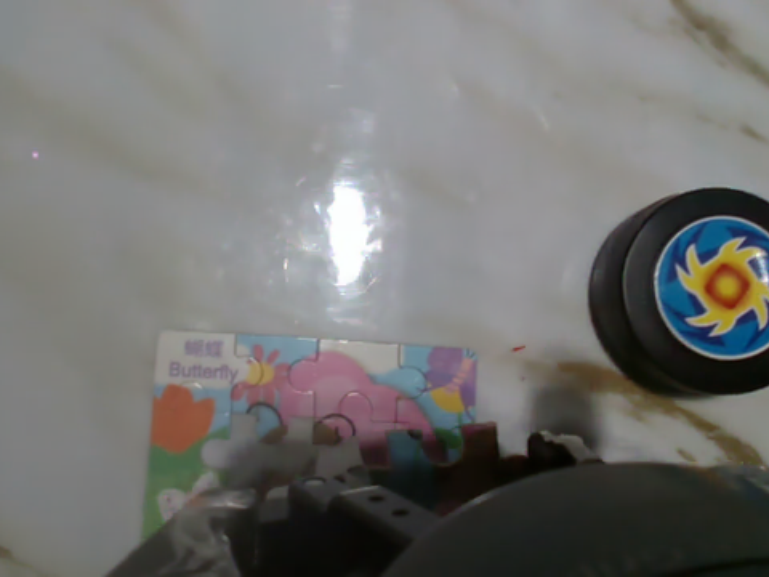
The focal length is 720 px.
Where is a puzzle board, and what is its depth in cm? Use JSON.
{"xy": [241, 383], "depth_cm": 27.2}
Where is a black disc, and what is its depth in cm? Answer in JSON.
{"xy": [704, 297], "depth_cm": 25.0}
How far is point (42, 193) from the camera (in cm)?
27.6
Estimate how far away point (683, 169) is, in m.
0.28
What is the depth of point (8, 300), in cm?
27.3
